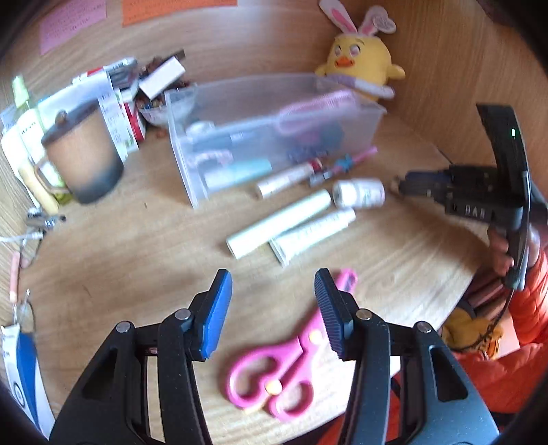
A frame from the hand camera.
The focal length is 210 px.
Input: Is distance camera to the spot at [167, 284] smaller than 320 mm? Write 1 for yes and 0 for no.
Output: 1
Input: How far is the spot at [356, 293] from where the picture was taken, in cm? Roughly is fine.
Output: 16 cm.
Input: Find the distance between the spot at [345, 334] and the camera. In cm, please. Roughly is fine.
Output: 7 cm.
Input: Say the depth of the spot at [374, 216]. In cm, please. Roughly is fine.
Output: 20 cm.
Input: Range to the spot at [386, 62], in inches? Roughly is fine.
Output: 11 in.
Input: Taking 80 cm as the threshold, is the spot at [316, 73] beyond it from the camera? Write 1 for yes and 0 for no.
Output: 0
